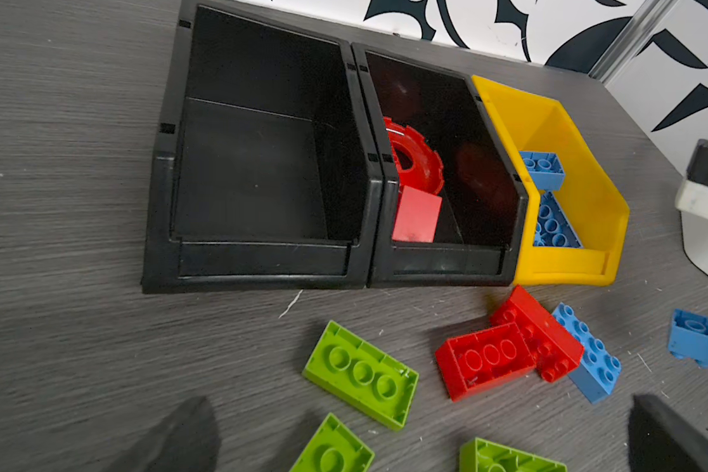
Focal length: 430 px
If a pan meant to centre the studs-up blue brick at x=598, y=372 went the right way but far too far, which edge of the view would the studs-up blue brick at x=598, y=372 drift toward, right or left?
Left.
To slide the studs-up blue lego at x=700, y=337 toward the centre of the photo, which side of it should I push, left or right?
Right.
After spinning the image half a turn, is the studs-up blue brick at x=598, y=372 on the left-hand side?
Yes.
